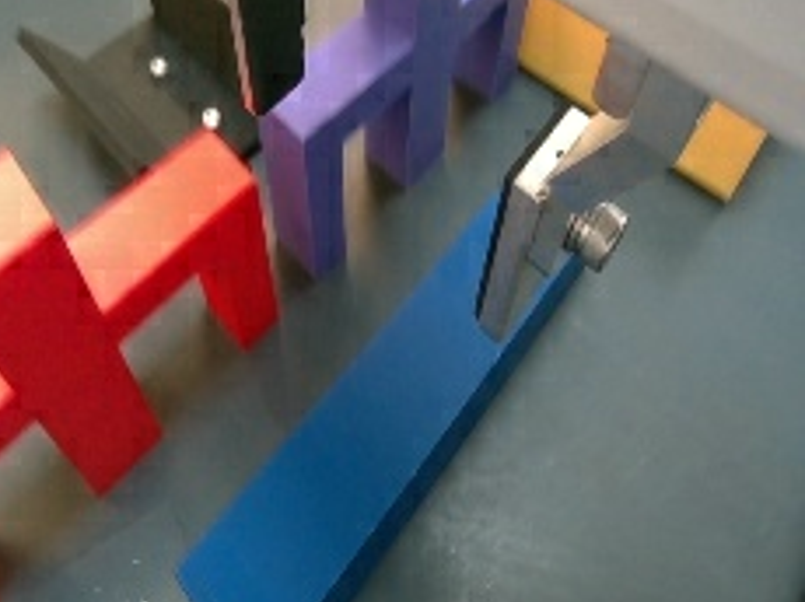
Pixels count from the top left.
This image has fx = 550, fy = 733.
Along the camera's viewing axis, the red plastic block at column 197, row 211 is 19.0 cm out.
